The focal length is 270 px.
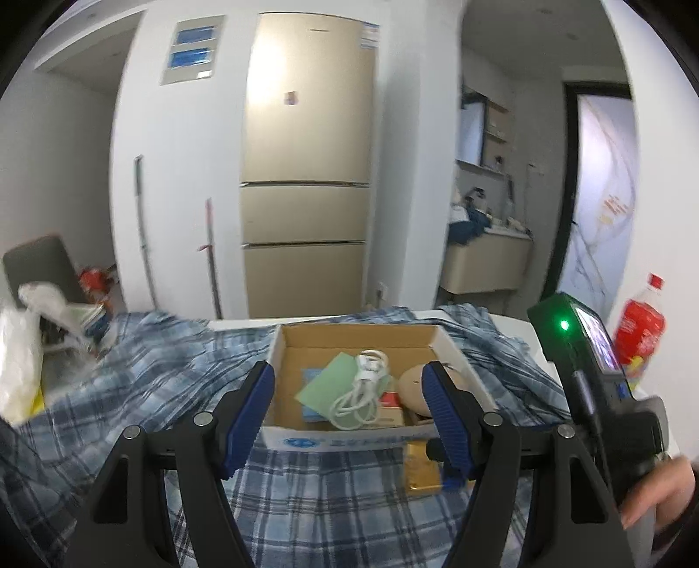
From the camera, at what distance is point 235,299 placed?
63.45 inches

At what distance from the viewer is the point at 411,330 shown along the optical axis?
39.7 centimetres

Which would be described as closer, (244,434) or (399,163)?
(244,434)

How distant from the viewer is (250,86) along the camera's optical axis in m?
0.755

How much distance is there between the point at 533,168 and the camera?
62.61 inches

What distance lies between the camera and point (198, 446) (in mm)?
59

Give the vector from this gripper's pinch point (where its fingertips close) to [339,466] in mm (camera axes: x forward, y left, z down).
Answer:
(84, 9, 126)

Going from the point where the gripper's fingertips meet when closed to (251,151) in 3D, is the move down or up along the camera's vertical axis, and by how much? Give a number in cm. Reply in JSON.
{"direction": "up", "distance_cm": 58.3}

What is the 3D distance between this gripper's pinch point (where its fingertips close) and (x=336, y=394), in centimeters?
14.9

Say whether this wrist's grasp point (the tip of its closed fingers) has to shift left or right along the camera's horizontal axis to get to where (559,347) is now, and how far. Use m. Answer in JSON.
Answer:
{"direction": "right", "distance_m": 0.118}

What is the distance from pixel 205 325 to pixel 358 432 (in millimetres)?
336

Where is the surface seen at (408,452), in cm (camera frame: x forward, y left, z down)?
(21.5, -5.5, 14.7)

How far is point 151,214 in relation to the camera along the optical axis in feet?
4.028

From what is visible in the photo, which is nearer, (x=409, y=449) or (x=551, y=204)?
(x=409, y=449)

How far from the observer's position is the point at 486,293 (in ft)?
7.431

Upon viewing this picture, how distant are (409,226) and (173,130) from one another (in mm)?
1457

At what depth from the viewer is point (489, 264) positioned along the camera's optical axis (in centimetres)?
151.7

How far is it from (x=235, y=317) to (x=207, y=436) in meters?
1.744

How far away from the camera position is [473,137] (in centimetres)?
169.4

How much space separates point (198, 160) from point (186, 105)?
0.374 meters

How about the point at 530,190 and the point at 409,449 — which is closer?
the point at 409,449

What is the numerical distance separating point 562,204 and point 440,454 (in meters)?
2.103

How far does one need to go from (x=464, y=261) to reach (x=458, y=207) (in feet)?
1.021

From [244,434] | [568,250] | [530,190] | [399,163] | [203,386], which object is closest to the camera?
[244,434]

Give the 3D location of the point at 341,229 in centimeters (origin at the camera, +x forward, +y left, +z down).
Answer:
(111.7, 3.3, -27.9)

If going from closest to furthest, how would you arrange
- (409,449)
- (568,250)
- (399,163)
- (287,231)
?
(409,449)
(287,231)
(399,163)
(568,250)

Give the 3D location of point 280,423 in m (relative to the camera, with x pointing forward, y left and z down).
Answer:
(0.257, 0.074, 0.137)
